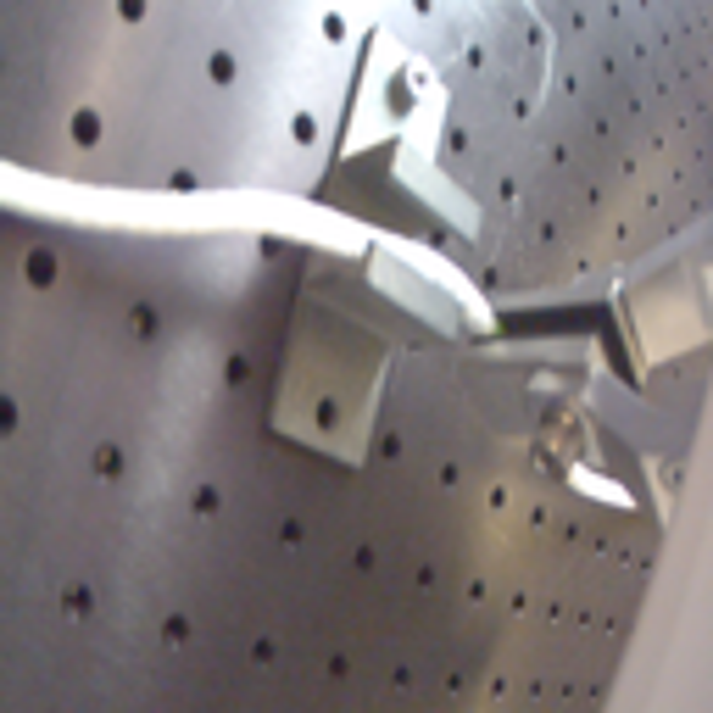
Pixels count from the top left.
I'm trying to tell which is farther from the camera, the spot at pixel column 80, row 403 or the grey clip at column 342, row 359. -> The grey clip at column 342, row 359.
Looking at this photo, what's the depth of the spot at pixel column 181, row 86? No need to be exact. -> 12 cm.
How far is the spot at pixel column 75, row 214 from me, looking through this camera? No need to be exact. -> 10 cm.
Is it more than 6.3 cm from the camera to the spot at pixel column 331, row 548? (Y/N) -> Y.
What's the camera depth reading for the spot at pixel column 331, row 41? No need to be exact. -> 16 cm.
